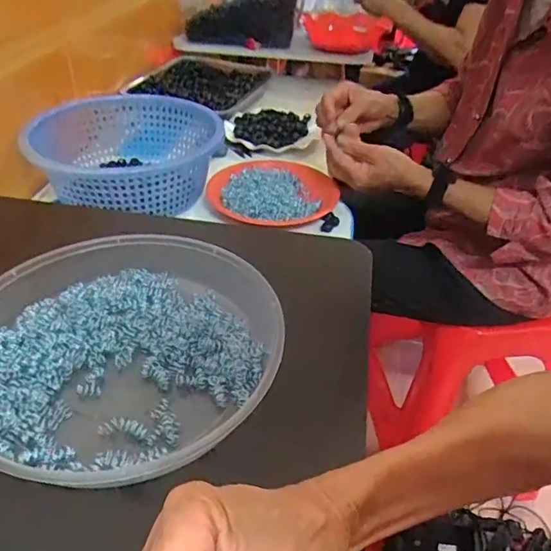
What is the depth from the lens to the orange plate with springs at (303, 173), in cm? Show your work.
Edge pixels: (205, 188), (339, 198)
Actual size across the line of sight ~ 20.1 cm
Size in the image = sqrt((339 - 205)**2 + (198 - 188)**2) = 134 px
Focal length ~ 510 px
Depth = focal length * actual size / size in the image = 510 * 20.1 / 134 = 76.5 cm
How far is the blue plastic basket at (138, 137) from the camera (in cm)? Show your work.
Edge pixels: (18, 137), (209, 162)
Actual size across the line of sight ~ 28.5 cm
Size in the image = sqrt((209 - 18)**2 + (162 - 137)**2) = 193 px
Depth = focal length * actual size / size in the image = 510 * 28.5 / 193 = 75.3 cm
